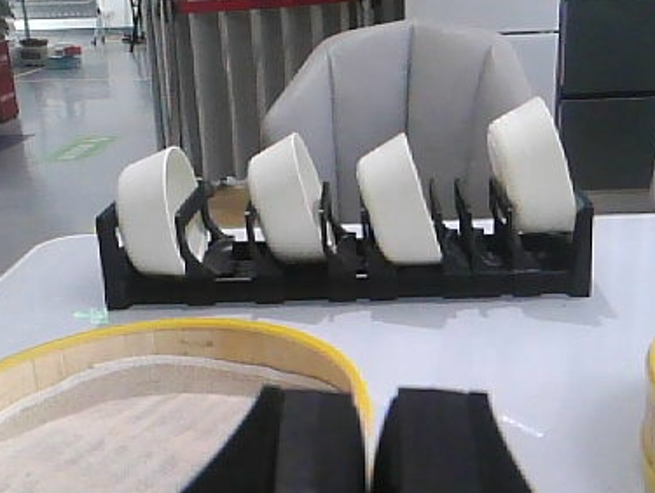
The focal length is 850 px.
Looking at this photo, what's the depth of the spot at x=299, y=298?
0.713 m
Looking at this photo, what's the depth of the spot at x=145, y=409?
0.498 m
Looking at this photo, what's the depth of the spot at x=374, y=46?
1.540 m
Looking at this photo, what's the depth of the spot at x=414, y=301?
0.707 m
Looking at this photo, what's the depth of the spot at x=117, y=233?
0.717 m
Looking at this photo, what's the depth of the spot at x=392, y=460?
0.097 m
